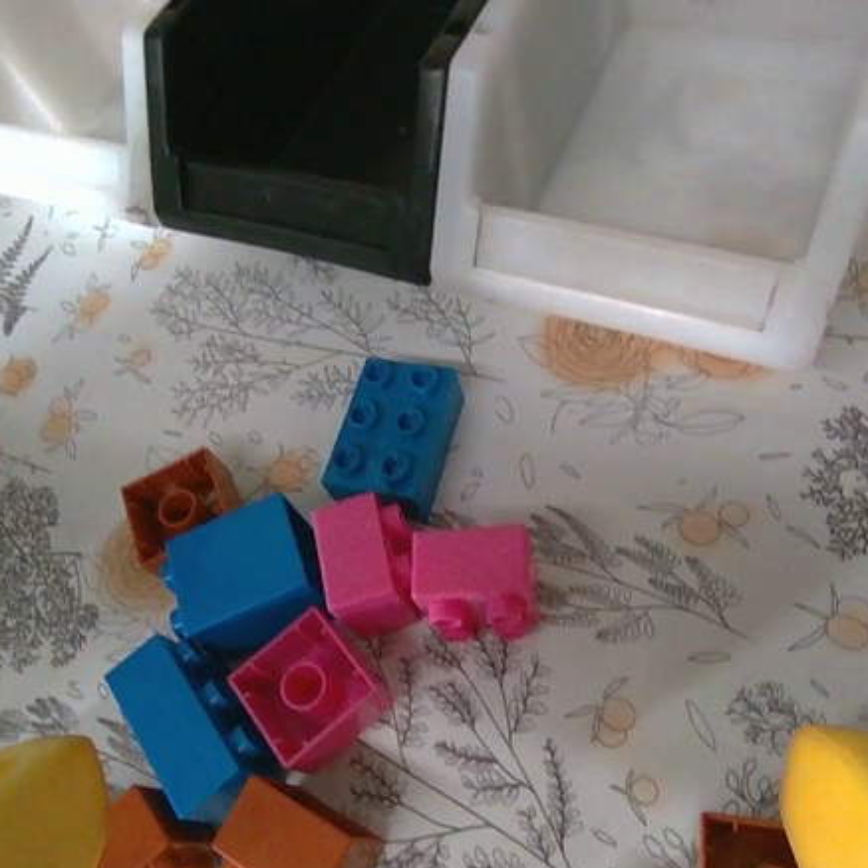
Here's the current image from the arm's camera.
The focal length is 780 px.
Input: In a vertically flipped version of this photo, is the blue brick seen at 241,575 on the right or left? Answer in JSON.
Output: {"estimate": "left"}
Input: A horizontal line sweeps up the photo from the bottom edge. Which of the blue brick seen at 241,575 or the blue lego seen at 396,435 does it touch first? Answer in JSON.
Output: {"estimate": "the blue brick"}
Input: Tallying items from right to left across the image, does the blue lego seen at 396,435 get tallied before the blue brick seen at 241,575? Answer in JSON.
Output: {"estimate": "yes"}
